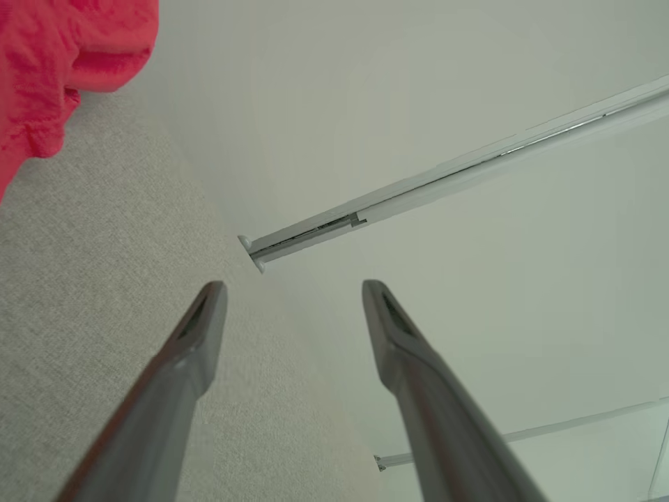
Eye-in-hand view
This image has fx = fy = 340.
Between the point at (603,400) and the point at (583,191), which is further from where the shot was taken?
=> the point at (603,400)
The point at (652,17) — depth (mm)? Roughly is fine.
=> ~611 millimetres
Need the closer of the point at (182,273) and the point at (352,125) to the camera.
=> the point at (182,273)
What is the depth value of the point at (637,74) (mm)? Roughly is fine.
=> ~659 millimetres
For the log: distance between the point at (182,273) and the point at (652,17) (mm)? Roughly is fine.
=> ~865 millimetres
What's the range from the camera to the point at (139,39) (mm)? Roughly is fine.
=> ~203 millimetres
